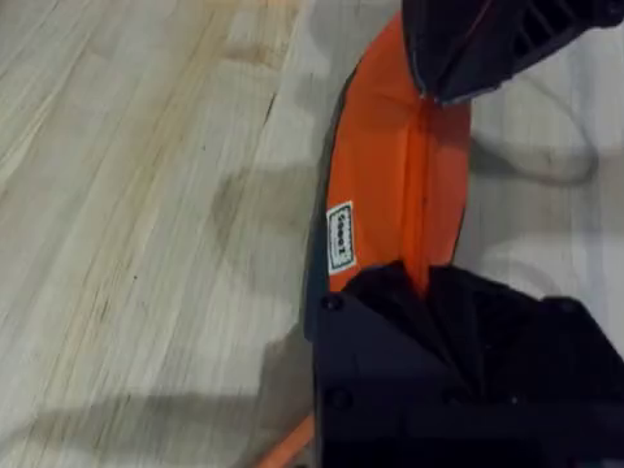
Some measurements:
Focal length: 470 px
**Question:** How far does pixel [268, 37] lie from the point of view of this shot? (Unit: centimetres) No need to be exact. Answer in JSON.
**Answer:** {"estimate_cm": 36}

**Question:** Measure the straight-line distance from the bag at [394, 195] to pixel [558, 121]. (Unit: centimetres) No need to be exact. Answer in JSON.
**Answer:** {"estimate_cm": 25}

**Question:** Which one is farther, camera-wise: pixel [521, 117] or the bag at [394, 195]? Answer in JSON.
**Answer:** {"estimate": "pixel [521, 117]"}

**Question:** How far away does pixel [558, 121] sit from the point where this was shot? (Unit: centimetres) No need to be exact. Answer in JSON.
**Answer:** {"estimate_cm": 38}

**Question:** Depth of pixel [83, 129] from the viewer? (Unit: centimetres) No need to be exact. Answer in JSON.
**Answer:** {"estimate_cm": 31}

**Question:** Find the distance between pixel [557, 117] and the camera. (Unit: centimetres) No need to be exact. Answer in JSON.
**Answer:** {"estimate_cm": 38}

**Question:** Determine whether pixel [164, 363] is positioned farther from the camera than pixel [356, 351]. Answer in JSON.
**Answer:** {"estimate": true}

